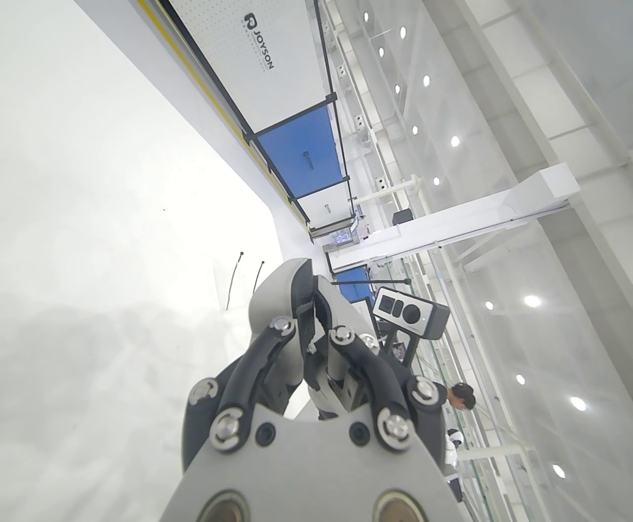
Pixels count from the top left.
The point at (x=435, y=143) nearer to the lens than the point at (x=501, y=36)?

No.

Which is the more distant of the point at (x=535, y=307) and the point at (x=526, y=488)?

The point at (x=526, y=488).

Which would the camera see as farther away: the point at (x=457, y=282) or the point at (x=370, y=358)?

The point at (x=457, y=282).

Report the depth value at the point at (x=462, y=294).

Roughly 4.38 meters.

What is the Euclidean distance between the point at (x=526, y=488) and the point at (x=535, y=307)?

Roughly 3.37 meters.

